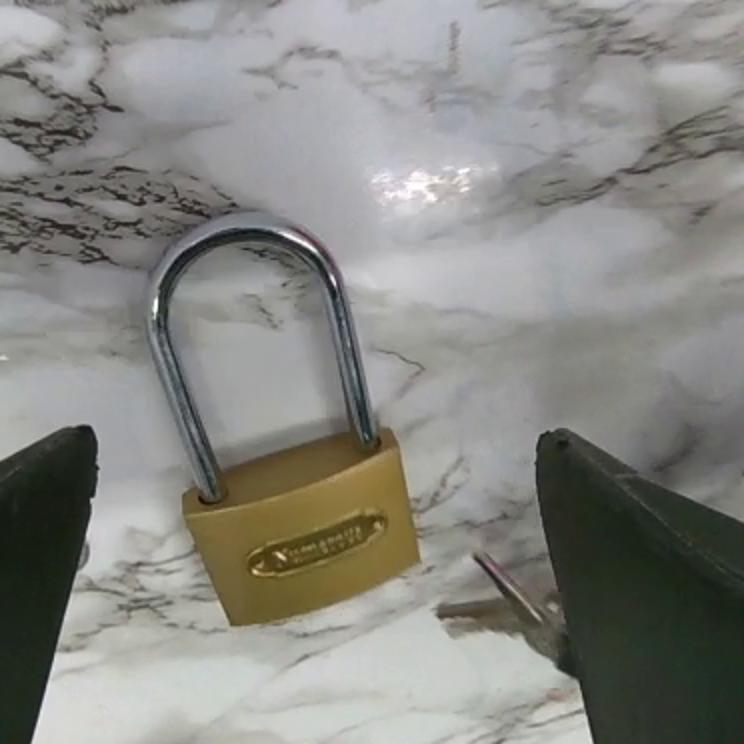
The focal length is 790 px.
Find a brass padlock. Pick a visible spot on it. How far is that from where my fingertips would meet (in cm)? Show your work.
Where the fingertips would meet: pixel (313, 444), depth ≈ 14.9 cm
Brass padlock: pixel (299, 527), depth ≈ 20.0 cm
Ahead = object depth − fingertip depth = 20.0 − 14.9 = 5.1 cm
Right of the fingertips ≈ -0.6 cm
Down from the fingertips ≈ 2.7 cm
Distance = √(ahead² + right² + down²) = √(5.1² + (-0.6)² + 2.7²) = 5.8 cm
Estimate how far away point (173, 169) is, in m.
0.164
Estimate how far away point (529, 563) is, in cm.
25.5
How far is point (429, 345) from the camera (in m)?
0.202
